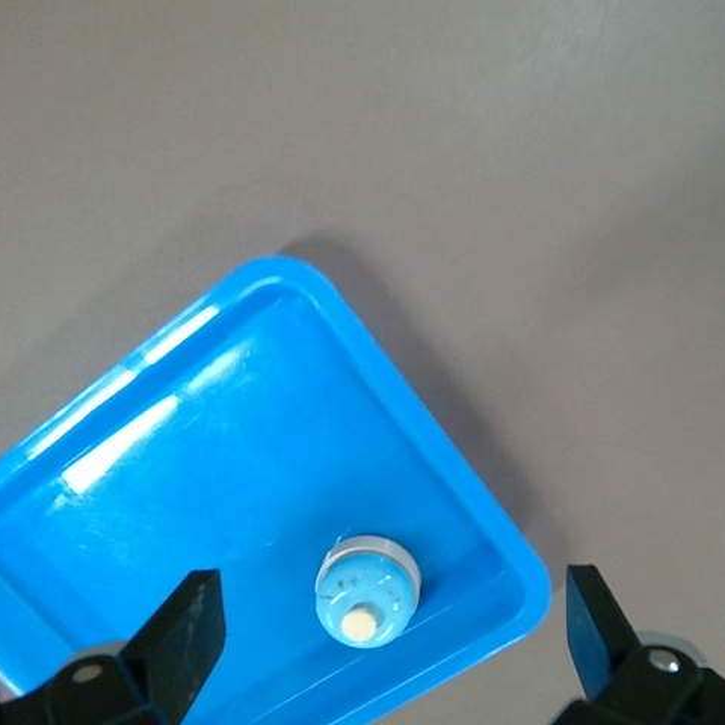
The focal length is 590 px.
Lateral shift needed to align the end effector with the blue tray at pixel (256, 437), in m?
0.093 m left.

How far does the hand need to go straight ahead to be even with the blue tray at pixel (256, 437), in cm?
Around 18.4 cm.

